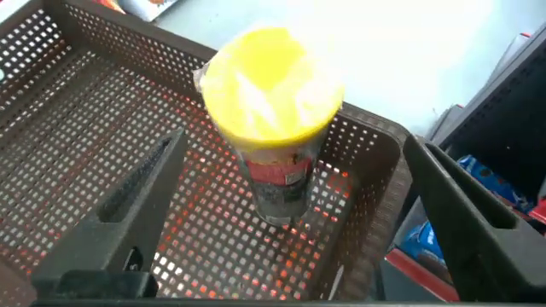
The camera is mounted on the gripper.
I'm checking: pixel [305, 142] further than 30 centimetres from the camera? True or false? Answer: False
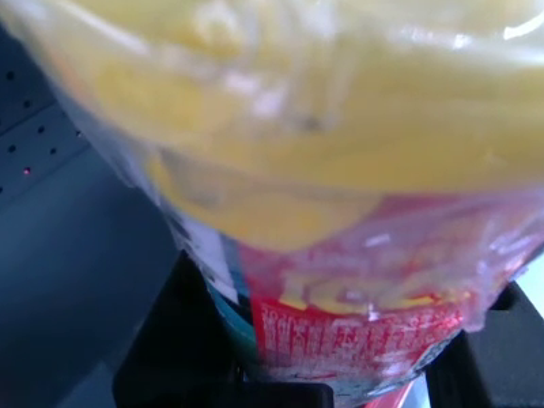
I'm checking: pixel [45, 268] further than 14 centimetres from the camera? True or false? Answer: True
